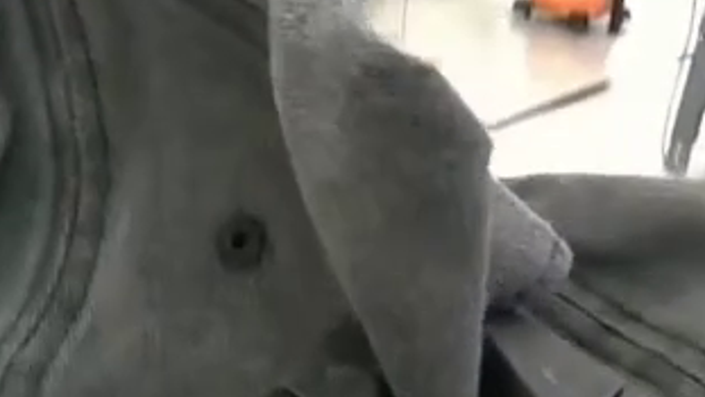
1. camera distance: point (x=12, y=146) less than point (x=647, y=123)? Return a boolean.
True
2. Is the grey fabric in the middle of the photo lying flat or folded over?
The grey fabric in the middle is folded over.
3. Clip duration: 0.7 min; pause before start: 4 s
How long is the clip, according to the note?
0.7 min
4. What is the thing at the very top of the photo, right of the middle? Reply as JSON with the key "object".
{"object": "orange item with dark feet or wheels, partly cut off"}
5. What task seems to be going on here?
Handling or folding a grey garment
